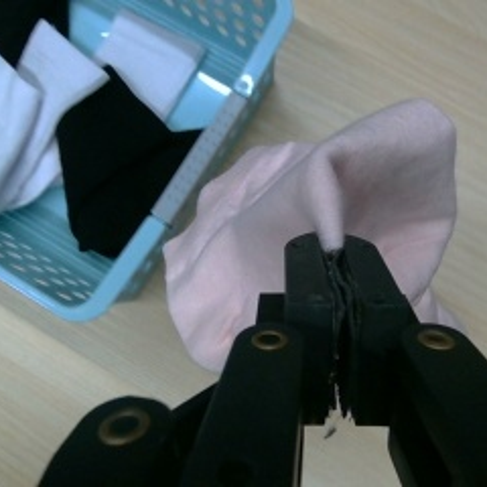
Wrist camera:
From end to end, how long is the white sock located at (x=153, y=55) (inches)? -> 2.8 in
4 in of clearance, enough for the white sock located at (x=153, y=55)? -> yes
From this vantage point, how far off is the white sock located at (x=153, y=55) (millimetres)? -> 318 mm
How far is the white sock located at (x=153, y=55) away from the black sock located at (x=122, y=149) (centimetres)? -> 7.9 cm
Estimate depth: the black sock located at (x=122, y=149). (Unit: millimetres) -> 290 mm
